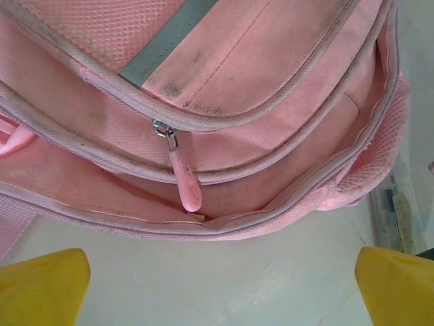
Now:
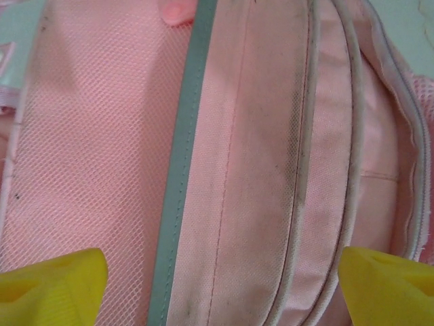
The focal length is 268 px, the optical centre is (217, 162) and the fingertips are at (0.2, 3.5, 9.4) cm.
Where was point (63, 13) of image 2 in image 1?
out of view
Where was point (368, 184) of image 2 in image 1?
[344, 98]
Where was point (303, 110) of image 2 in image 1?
out of view
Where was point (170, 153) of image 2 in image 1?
out of view
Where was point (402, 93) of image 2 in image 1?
[392, 54]
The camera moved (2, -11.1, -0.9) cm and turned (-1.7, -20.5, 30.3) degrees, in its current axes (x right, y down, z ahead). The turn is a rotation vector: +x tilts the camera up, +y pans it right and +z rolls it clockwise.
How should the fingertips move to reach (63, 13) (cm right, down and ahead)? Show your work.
In image 1: out of view, so can't triangulate
Depth: about 14.1 cm
Right of the camera = (x - centre x) * depth / focal length = (63 - 217) * 14.1 / 268 = -8.1 cm
Down from the camera = (y - centre y) * depth / focal length = (13 - 162) * 14.1 / 268 = -7.8 cm
Offset = (right, down, depth) - fingertips = (-8.1, -7.8, 14.1) - (0.2, 3.5, 9.4) = (-8.3, -11.3, 4.7) cm
Between the fingers? no
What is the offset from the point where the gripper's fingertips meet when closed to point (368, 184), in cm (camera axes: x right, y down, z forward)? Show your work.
In image 1: (344, 98)
Lens distortion: small
With the camera's turn undone = (344, 98) rotated by (1.7, 20.5, -30.3) degrees = (416, -27)
Shift in y = -27 - 184 = -211 px
Pixels from centre = -27 - 162 = -189 px
Depth = (focal length * move down - pixels from centre * move ahead) / shift = (268 * (-11.1) - (-189) * (-0.9)) / (-211) = (-2974.8 - 170.1) / (-211) = -3144.9 / (-211) = 14.9 cm
Right of the camera = (x - centre x) * depth / focal length = (368 - 217) * 14.9 / 268 = 8.4 cm
Down from the camera = (y - centre y) * depth / focal length = (184 - 162) * 14.9 / 268 = 1.2 cm
Offset = (right, down, depth) - fingertips = (8.4, 1.2, 14.9) - (0.2, 3.5, 9.4) = (8.2, -2.3, 5.5) cm
Between the fingers? no
